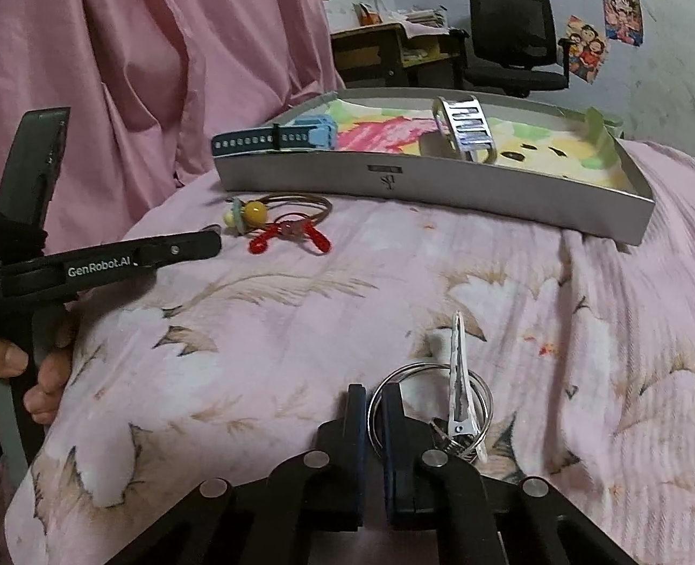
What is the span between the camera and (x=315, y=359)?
0.12 meters

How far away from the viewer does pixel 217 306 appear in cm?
13.7

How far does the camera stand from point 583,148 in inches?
10.31

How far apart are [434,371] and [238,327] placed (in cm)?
7.9

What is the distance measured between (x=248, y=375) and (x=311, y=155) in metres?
0.16

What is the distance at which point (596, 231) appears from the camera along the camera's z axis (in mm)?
164

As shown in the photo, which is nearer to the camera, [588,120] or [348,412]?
[348,412]

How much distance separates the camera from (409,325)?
0.13m

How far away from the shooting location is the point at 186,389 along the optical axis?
0.349ft

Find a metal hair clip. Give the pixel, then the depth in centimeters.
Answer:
[457, 372], 10.7 centimeters

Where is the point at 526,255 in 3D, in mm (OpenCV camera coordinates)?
(94, -16, 155)

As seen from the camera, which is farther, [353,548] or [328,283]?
[328,283]

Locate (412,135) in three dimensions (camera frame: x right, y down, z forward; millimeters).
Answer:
(65, -154, 315)

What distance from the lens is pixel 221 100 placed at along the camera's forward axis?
67.9 centimetres

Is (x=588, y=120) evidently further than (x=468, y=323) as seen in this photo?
Yes

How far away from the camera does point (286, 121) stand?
35.3 centimetres

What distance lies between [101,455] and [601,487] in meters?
0.18

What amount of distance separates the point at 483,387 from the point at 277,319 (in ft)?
0.28
